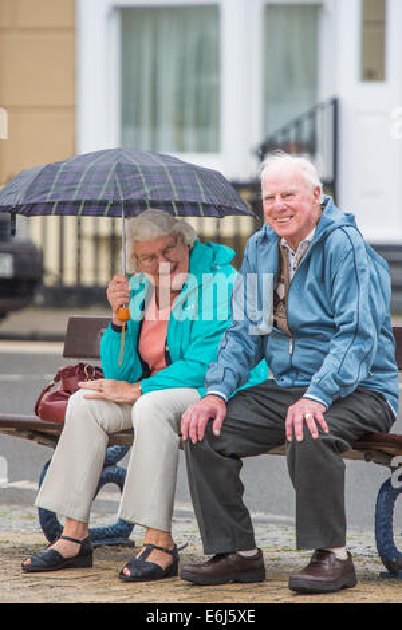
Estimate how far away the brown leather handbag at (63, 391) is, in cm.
998.4
